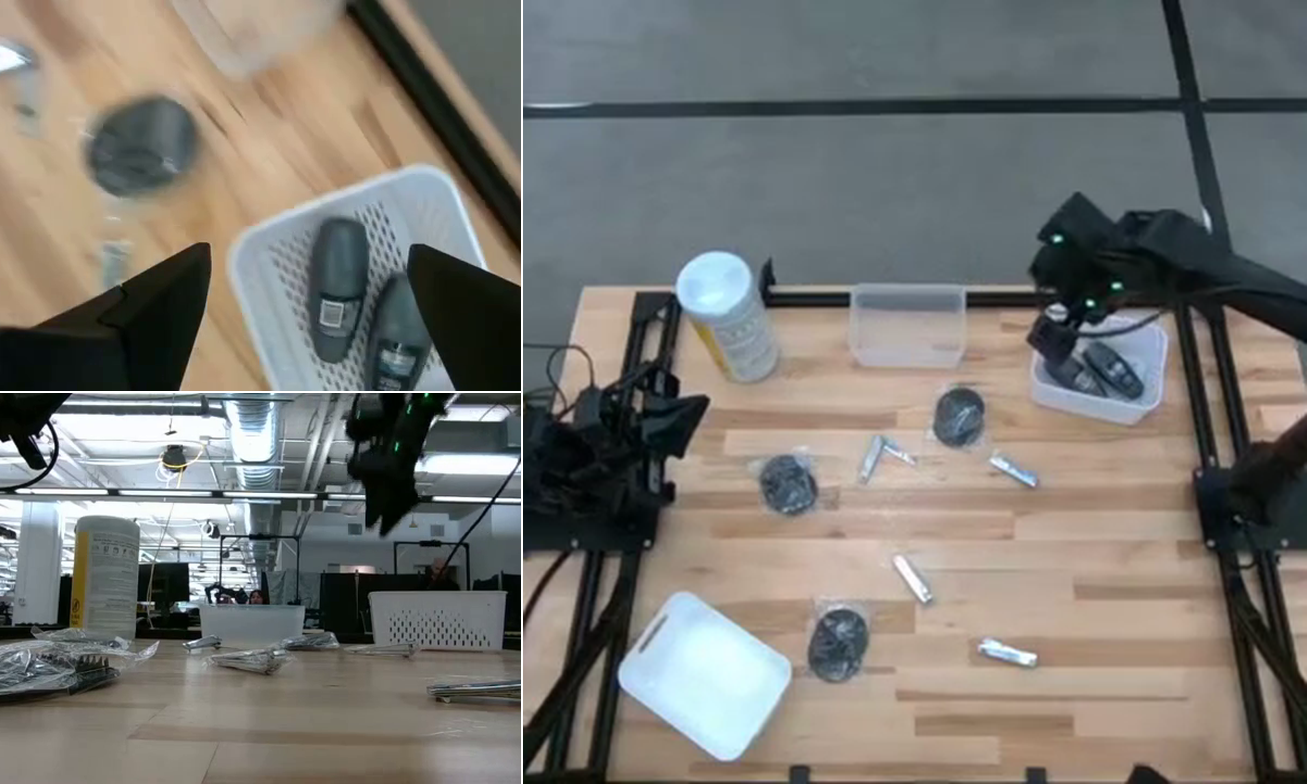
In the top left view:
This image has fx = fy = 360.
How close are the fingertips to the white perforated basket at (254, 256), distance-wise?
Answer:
Approximately 0.194 meters.
